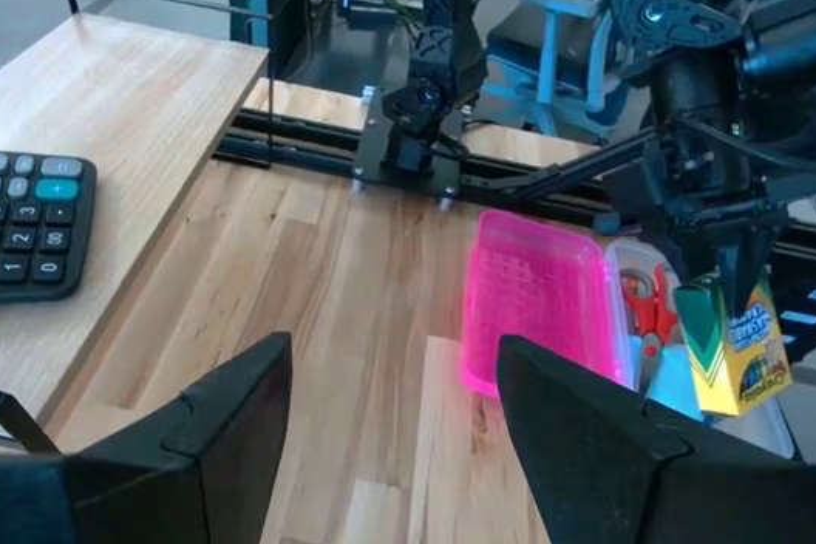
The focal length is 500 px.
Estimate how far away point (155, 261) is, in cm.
49.7
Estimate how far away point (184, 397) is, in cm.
7.4
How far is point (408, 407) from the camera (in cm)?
42.6
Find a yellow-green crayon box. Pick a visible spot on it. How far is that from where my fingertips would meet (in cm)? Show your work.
Where the fingertips would meet: at (405, 359), depth: about 11.0 cm
Yellow-green crayon box: at (742, 373), depth: about 38.0 cm
Forward = object depth - fingertip depth = 38.0 - 11.0 = 27.0 cm
Right of the fingertips: about 28.4 cm
Down from the fingertips: about 5.8 cm
Total distance = sqrt(forward^2 + right^2 + down^2) = sqrt(27.0^2 + 28.4^2 + 5.8^2) = 39.6 cm
